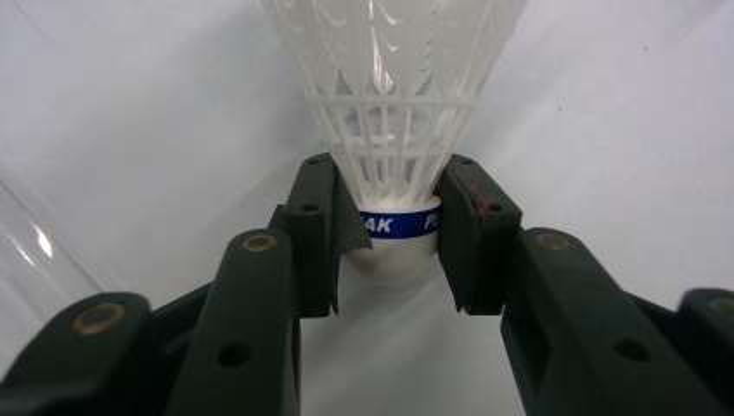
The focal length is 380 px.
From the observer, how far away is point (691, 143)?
11.1 cm

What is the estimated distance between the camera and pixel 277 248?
0.226 feet

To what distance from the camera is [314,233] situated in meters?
0.073

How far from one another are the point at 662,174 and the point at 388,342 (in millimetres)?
96

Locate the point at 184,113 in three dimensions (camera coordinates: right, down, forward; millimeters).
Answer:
(-53, -27, 108)

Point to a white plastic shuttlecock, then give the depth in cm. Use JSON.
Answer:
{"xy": [390, 104], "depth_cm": 7.8}

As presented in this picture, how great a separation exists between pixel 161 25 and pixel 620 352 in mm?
132

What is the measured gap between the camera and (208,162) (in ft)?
0.356

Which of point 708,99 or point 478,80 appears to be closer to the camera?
point 478,80

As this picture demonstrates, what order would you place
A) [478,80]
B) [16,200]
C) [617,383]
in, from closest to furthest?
1. [617,383]
2. [478,80]
3. [16,200]

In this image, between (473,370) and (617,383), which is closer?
(617,383)

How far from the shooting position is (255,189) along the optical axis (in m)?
0.109

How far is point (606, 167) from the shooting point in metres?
0.111

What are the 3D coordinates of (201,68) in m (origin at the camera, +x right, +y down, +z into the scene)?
(-0.048, -0.041, 0.108)

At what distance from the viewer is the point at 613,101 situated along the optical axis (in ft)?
0.364

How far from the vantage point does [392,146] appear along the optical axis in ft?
0.272

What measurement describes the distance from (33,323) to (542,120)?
0.159 m

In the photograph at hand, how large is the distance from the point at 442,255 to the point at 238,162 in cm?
6.3
